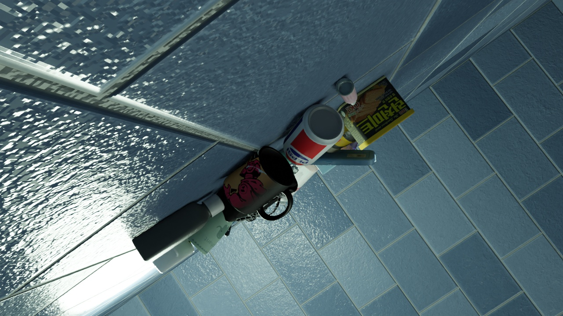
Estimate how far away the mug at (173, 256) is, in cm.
91.8
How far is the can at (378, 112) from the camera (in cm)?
86.9
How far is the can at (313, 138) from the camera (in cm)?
68.9
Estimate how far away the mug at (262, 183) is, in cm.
71.1
